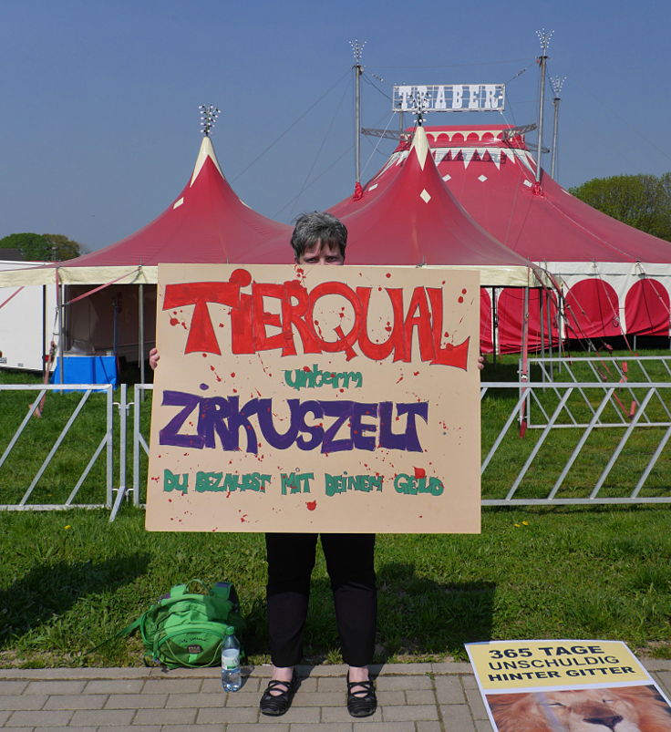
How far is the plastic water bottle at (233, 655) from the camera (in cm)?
324.9
